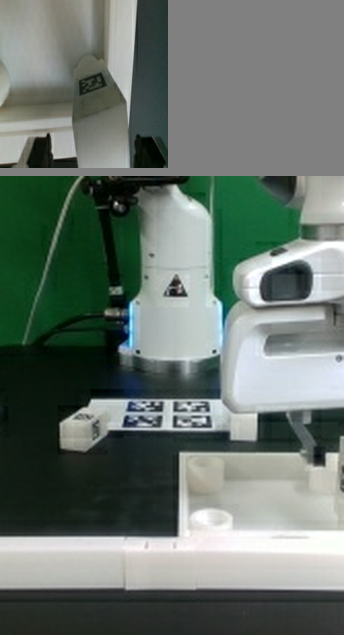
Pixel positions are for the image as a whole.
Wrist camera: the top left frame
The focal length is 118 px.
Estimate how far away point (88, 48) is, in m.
0.15
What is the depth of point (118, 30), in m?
0.12
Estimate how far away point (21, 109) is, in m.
0.14
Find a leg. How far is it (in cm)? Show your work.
Location: (101, 112)
Edge pixels: (73, 113), (126, 110)
Apparent size = sqrt((126 - 73)^2 + (113 - 110)^2) = 53 px
Real size: about 3.1 cm
Depth = focal length * real size / apparent size = 118 * 3.1 / 53 = 6.9 cm
